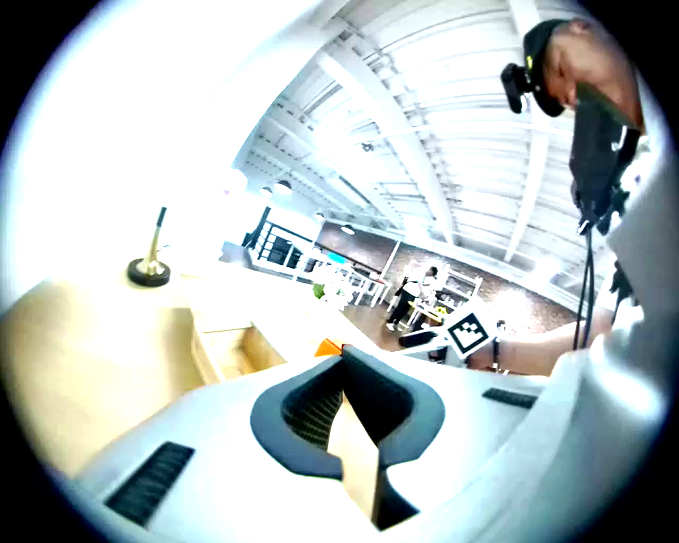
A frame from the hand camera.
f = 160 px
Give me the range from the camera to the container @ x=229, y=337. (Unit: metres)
roughly 0.25 metres
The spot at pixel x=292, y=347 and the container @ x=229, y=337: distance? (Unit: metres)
roughly 0.18 metres
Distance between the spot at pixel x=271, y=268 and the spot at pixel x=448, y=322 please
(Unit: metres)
roughly 3.62 metres
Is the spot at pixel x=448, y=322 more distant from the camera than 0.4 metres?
no
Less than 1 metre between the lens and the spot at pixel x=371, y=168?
no
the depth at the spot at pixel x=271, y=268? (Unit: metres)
roughly 3.40 metres
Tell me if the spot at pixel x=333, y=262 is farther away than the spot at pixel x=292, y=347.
yes
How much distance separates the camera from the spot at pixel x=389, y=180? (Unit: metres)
roughly 3.14 metres
